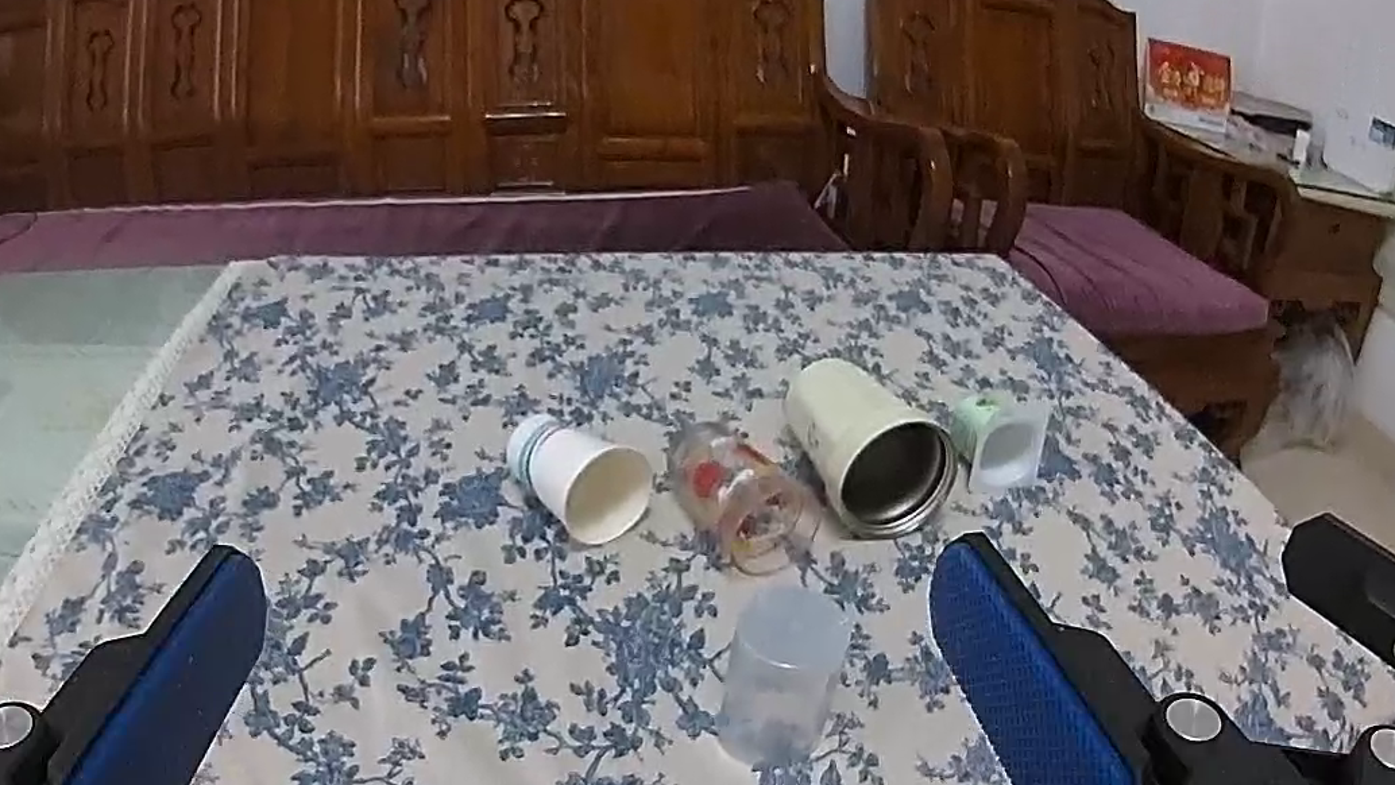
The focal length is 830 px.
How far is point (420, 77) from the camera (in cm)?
154.7
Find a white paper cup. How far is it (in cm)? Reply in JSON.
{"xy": [580, 478], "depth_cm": 50.8}
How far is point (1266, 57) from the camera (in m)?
1.635
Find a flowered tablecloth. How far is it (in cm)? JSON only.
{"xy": [468, 691], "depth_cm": 41.6}
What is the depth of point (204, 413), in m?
0.652
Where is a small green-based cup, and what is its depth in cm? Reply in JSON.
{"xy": [1005, 441], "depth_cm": 56.9}
